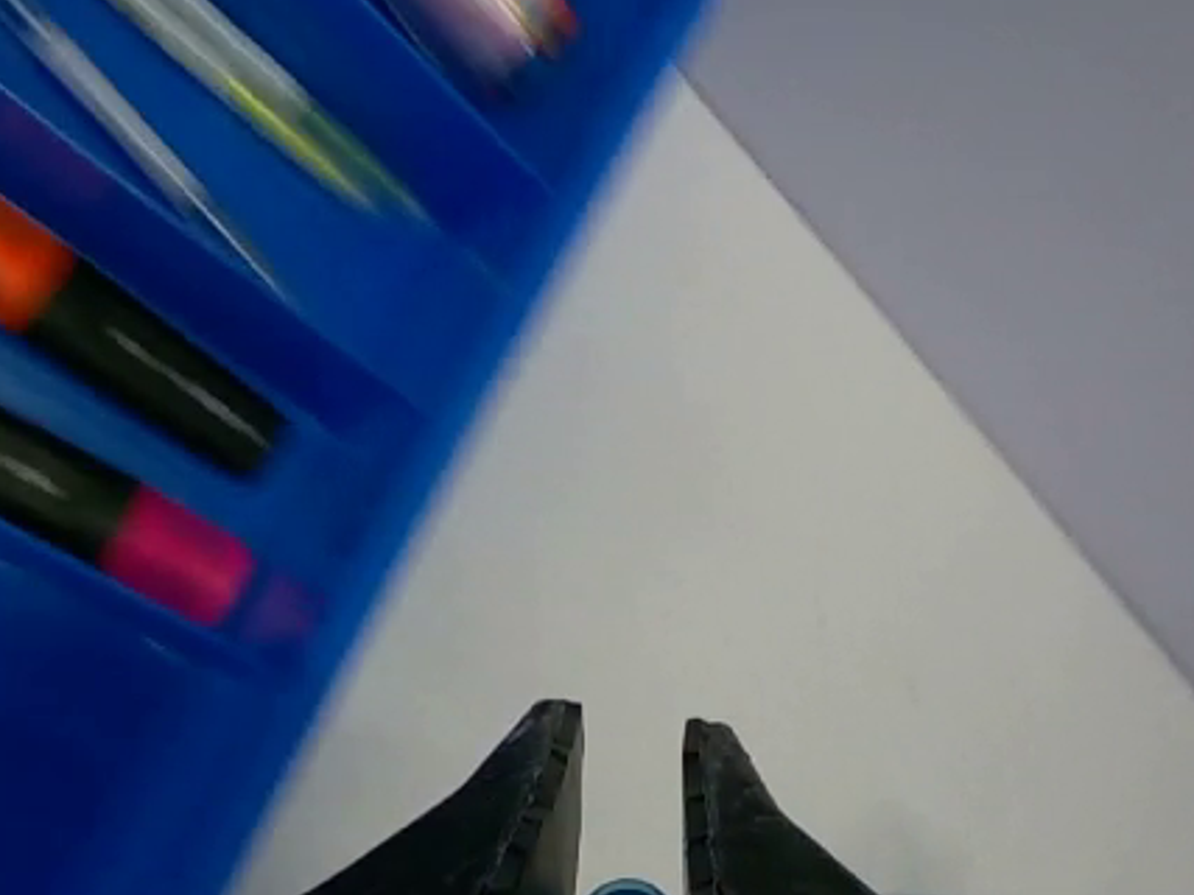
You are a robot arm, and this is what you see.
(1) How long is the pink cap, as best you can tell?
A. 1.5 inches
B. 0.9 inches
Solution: A.
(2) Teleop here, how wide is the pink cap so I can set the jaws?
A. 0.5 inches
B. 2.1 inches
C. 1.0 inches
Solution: C.
